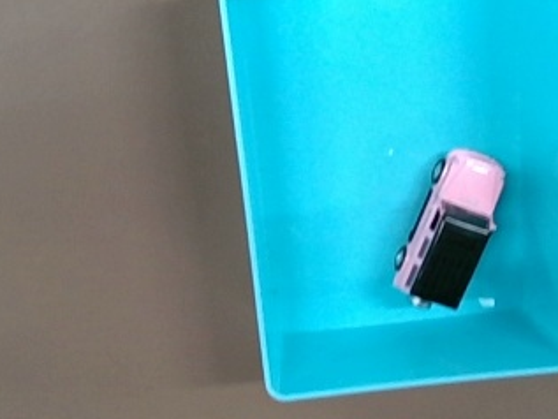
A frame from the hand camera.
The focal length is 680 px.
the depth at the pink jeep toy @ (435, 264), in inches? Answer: approx. 18.9 in
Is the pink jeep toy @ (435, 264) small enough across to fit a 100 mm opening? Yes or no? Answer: yes
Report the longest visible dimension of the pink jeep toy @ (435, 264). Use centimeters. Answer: approx. 11.8 cm
